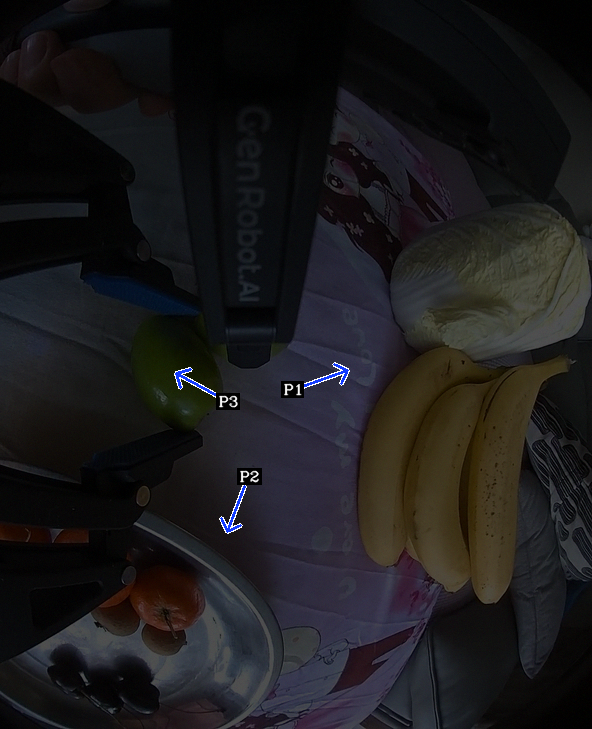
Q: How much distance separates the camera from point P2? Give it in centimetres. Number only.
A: 12.8
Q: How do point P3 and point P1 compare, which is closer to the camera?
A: point P3
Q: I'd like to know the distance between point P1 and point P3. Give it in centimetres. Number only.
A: 11.7
